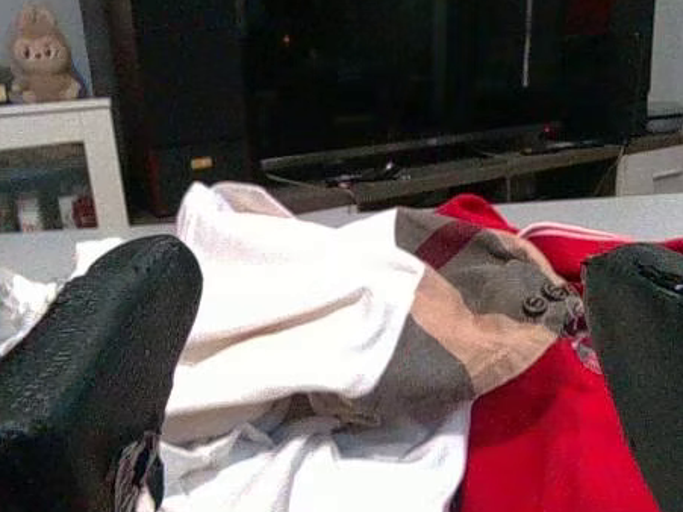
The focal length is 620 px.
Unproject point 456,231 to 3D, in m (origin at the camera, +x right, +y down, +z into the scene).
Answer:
(0.058, -0.013, 0.315)

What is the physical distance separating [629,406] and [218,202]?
0.901 feet

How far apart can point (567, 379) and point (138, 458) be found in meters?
0.257

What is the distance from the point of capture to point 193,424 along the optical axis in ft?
0.679

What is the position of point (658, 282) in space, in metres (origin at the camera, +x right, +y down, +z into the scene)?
(0.042, 0.003, 0.082)

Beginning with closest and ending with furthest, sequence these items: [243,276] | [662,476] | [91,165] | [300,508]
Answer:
[662,476], [300,508], [243,276], [91,165]

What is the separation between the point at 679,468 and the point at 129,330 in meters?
0.069

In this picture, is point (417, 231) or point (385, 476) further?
point (417, 231)

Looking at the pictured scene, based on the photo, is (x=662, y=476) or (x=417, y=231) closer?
(x=662, y=476)

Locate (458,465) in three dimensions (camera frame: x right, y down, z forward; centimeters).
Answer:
(4.4, 7.8, 23.5)

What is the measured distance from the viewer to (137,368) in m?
0.075

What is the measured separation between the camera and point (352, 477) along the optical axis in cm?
22.1

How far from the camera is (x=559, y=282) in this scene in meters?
0.273

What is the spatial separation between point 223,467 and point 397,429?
0.221ft

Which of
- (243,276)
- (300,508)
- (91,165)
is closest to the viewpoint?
(300,508)

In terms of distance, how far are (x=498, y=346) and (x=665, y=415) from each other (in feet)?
0.522

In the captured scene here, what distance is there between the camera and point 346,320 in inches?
9.18

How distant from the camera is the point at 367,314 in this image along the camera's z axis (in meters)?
0.231

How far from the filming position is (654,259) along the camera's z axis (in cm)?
8.6

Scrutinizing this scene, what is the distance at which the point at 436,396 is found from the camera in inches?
8.60

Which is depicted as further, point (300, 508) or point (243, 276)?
point (243, 276)

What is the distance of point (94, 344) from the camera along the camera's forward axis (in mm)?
67

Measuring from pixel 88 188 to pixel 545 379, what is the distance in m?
1.279
